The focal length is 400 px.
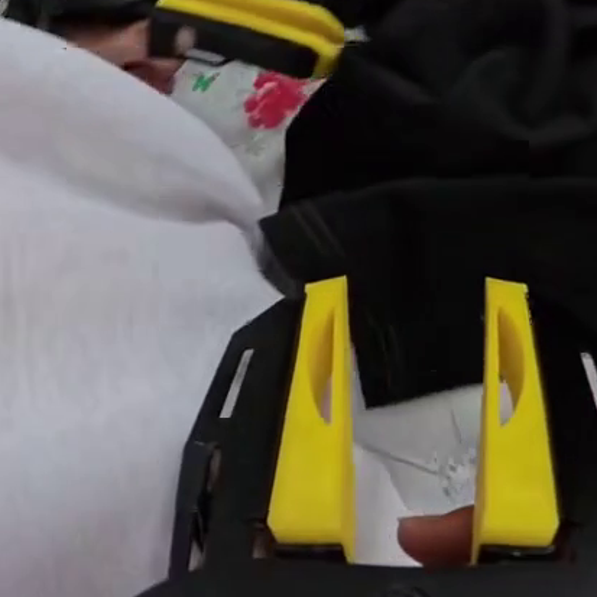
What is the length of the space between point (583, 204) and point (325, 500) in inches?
7.14

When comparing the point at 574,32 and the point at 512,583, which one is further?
the point at 574,32

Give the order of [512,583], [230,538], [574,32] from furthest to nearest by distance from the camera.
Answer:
[574,32] → [230,538] → [512,583]

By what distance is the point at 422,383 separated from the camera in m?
0.217

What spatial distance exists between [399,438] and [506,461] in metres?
0.168

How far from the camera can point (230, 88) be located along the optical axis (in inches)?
15.56

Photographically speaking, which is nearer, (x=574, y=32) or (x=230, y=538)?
(x=230, y=538)

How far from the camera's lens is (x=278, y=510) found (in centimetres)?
6.5

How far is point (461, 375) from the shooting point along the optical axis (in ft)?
0.674

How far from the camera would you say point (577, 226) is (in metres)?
0.163

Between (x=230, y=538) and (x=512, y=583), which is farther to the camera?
(x=230, y=538)

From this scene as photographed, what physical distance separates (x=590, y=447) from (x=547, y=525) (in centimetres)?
1.9

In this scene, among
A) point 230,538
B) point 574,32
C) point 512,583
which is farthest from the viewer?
point 574,32

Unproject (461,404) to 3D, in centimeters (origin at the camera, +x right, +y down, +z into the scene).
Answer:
(8.7, 5.8, 20.3)

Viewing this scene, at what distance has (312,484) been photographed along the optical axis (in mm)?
68

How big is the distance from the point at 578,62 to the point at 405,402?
0.218m

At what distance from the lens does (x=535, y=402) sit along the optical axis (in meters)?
0.070

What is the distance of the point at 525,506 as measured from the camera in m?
0.054

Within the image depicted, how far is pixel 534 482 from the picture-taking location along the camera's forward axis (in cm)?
5.7

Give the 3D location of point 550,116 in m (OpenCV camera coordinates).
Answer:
(0.125, -0.095, 0.168)

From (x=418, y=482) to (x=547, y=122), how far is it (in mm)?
209

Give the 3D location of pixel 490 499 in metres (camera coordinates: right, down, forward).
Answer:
(0.031, 0.034, 0.057)

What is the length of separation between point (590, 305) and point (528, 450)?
0.143m
